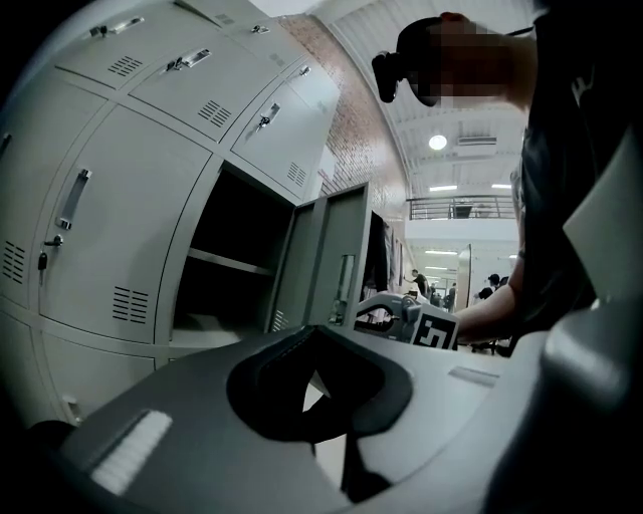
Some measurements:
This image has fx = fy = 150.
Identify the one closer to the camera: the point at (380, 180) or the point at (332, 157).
point at (332, 157)
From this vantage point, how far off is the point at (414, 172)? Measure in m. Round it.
3.9
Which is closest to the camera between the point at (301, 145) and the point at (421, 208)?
point at (301, 145)
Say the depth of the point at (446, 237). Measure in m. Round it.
3.2
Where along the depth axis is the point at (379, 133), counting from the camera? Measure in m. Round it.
2.6
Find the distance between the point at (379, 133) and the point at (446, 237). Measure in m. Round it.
2.9
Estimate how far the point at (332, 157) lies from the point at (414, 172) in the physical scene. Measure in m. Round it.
4.0
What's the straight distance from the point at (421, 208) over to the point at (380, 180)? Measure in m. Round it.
2.3
